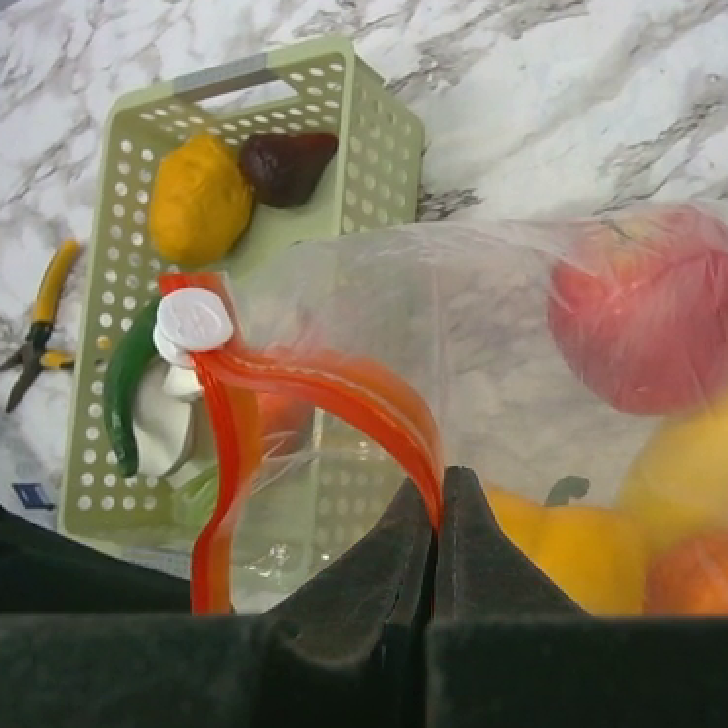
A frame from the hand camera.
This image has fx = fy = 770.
The yellow fruit @ (204, 200) is roughly 7.7 cm across.
